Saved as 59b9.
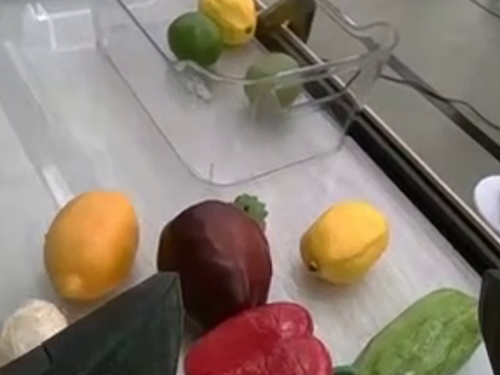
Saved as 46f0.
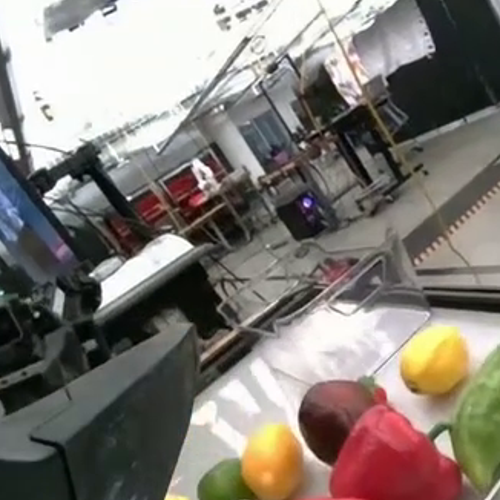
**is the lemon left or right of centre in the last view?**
right

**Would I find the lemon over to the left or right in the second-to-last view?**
right

